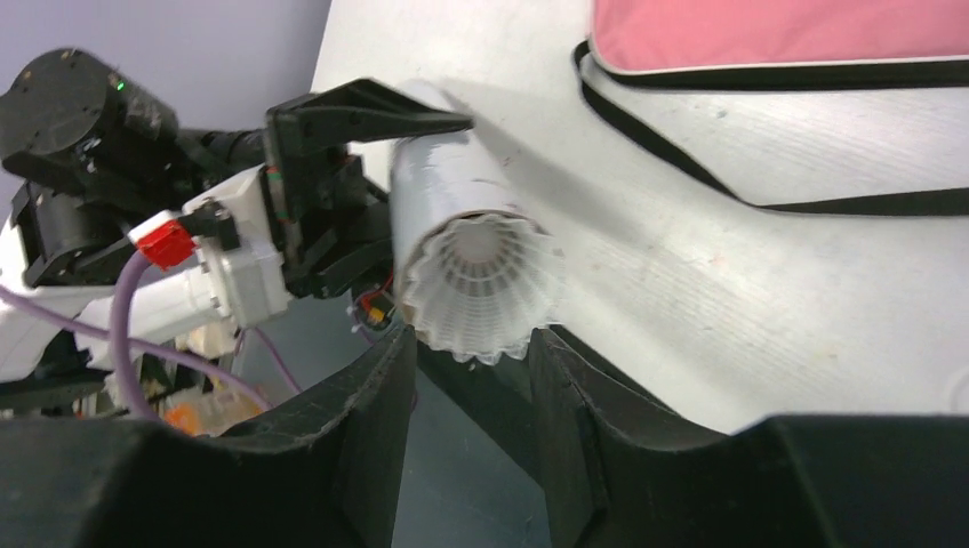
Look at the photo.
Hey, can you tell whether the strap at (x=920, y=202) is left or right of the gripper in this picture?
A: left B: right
B

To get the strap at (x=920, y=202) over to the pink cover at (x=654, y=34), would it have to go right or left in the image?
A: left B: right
A

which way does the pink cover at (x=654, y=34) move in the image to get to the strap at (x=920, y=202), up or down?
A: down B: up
A

